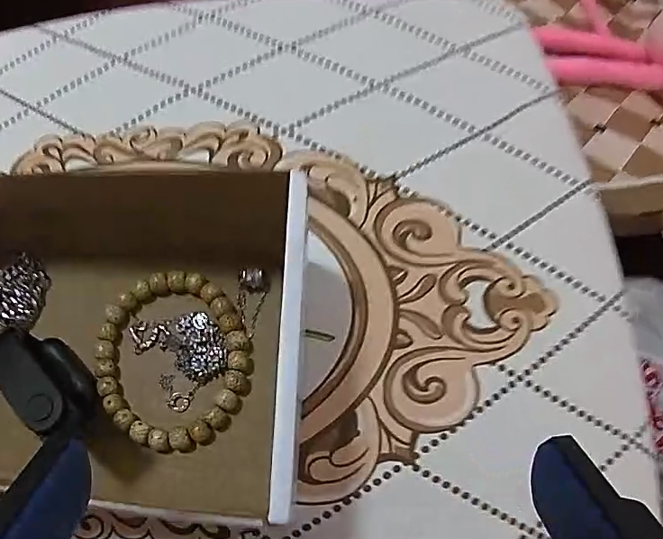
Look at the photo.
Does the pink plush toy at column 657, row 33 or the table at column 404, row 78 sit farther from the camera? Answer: the pink plush toy
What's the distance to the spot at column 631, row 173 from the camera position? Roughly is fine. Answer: ~559 millimetres
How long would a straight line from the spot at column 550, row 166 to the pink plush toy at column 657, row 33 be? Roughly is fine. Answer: ~494 millimetres
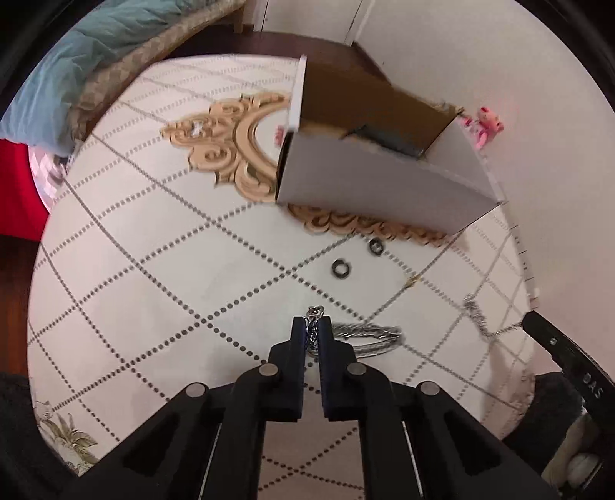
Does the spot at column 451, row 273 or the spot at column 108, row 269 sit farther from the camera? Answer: the spot at column 451, row 273
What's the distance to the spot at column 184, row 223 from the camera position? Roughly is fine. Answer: ~148 millimetres
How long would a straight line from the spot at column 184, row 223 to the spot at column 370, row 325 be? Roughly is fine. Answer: ~149 millimetres
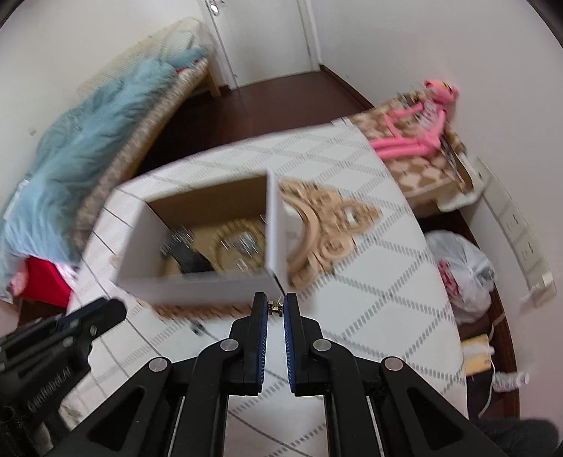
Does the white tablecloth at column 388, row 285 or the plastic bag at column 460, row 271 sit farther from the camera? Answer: the plastic bag
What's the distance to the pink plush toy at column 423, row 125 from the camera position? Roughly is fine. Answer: ~580 millimetres
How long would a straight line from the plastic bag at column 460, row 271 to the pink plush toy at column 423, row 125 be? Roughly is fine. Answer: ~451 millimetres
